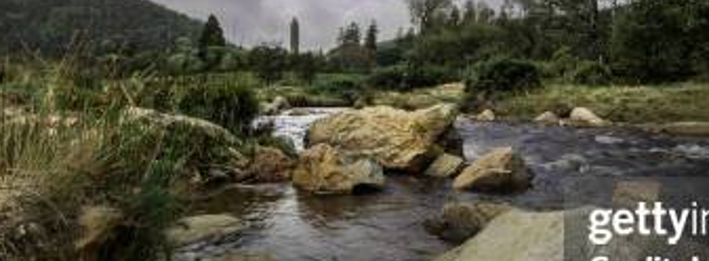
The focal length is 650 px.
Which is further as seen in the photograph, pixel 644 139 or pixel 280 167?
pixel 644 139

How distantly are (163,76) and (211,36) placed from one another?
62.7 m

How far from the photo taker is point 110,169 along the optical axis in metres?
4.84

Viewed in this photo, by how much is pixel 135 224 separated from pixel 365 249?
9.48ft

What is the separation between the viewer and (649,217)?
6314 millimetres

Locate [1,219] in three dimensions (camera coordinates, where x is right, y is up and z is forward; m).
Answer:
(-1.88, -0.49, 3.81)

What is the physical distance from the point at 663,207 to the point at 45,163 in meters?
6.15

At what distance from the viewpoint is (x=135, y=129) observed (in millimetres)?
5159

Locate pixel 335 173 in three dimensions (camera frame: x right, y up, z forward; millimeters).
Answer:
(-265, -680, 10346)

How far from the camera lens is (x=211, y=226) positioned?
7529 millimetres

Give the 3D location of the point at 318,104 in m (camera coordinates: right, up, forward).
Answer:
(-1.89, 1.46, 37.65)

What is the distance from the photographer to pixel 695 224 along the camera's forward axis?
628cm

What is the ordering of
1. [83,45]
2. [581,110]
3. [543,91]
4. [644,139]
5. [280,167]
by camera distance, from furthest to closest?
[543,91]
[581,110]
[644,139]
[280,167]
[83,45]

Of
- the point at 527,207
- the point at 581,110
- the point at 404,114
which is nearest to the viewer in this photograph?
the point at 527,207

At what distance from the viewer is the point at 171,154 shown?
16.5 feet

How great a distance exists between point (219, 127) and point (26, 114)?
654cm

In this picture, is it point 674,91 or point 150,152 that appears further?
point 674,91

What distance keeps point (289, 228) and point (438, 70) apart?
42.8m

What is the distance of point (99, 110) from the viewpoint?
5234mm

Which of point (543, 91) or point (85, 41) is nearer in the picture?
point (85, 41)

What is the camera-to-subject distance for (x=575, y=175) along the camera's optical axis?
38.5 feet

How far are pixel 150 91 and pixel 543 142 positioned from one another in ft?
41.0

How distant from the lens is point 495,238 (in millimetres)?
5002
